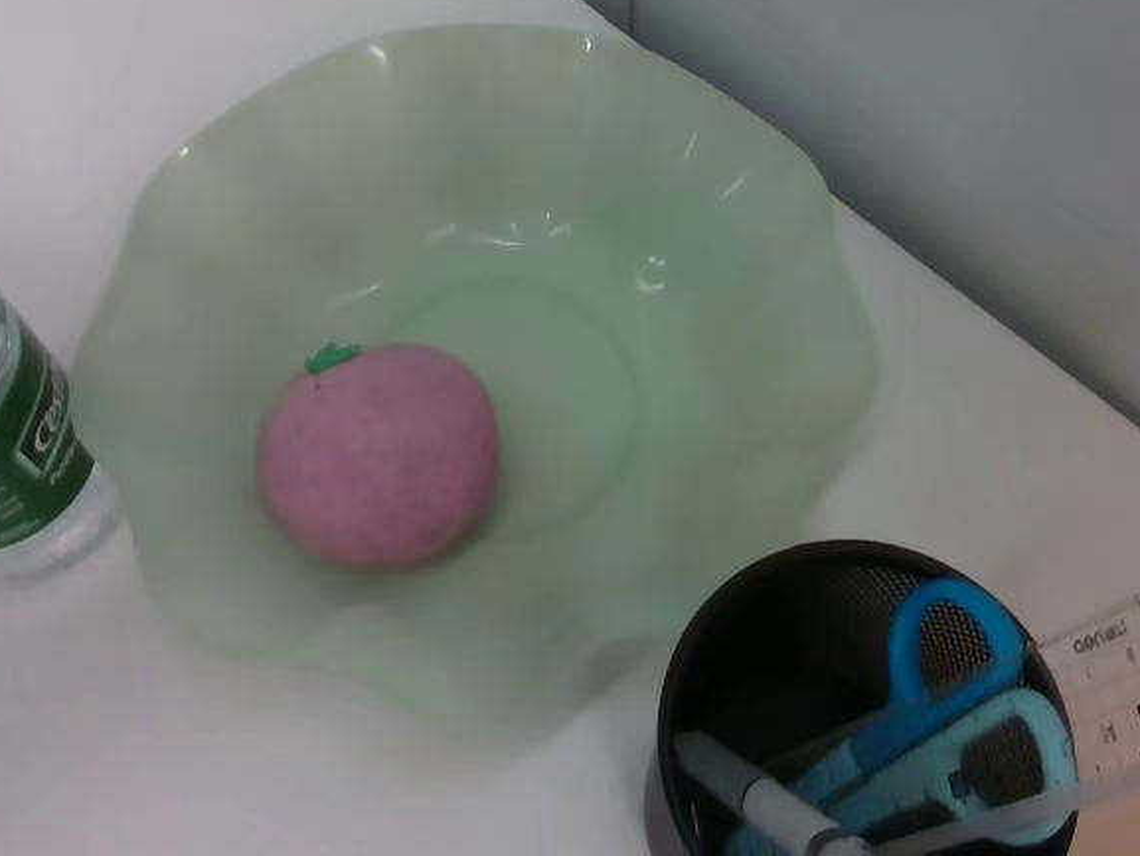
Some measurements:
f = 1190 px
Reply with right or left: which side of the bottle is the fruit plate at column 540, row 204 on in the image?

right

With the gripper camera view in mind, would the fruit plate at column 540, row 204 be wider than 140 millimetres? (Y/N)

Y

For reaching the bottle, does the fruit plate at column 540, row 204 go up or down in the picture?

down

